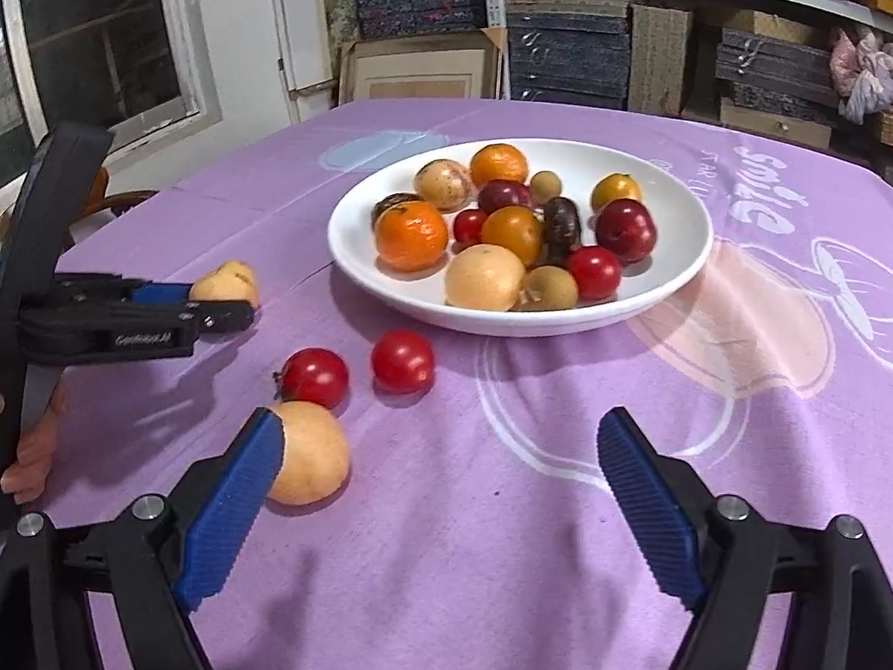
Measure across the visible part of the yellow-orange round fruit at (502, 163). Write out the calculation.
Actual size ≈ 4.6 cm
Opposite edges: (469, 169), (527, 160)
Size in pixels = √((527 − 469)² + (169 − 160)²) = 59 px
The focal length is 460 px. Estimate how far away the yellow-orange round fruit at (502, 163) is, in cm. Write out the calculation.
Distance from the camera = focal length × actual size ÷ size in pixels = 460 × 4.6 ÷ 59 = 35.9 cm
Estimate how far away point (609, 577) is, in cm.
13.2
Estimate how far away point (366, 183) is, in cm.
35.1
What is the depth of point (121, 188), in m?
1.07
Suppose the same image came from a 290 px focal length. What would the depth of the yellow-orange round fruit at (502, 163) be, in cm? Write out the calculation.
Distance from the camera = focal length × actual size ÷ size in pixels = 290 × 4.6 ÷ 59 = 22.6 cm
